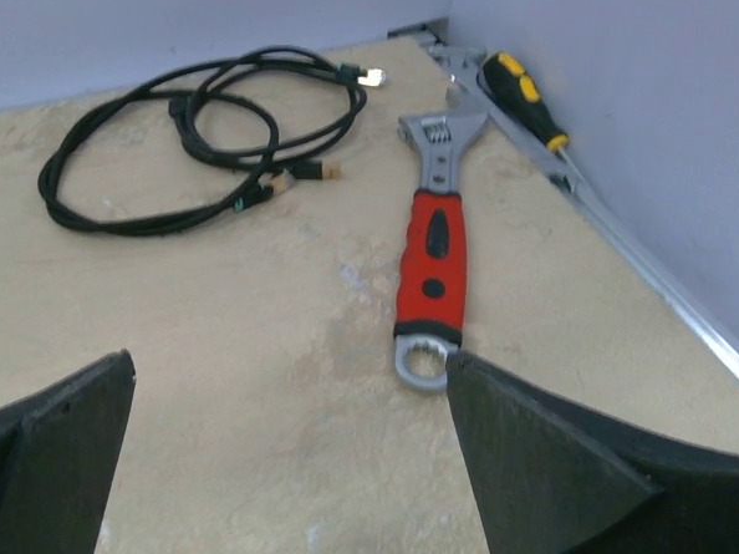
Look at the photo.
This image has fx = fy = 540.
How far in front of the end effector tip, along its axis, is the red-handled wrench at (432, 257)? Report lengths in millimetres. 122 millimetres
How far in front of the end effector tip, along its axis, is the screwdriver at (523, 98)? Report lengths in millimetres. 303 millimetres
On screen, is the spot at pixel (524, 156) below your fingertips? no
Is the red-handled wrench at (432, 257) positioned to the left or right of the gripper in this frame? right
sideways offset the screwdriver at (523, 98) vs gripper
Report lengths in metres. right: 0.182 metres
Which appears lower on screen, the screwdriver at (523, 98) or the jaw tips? the jaw tips
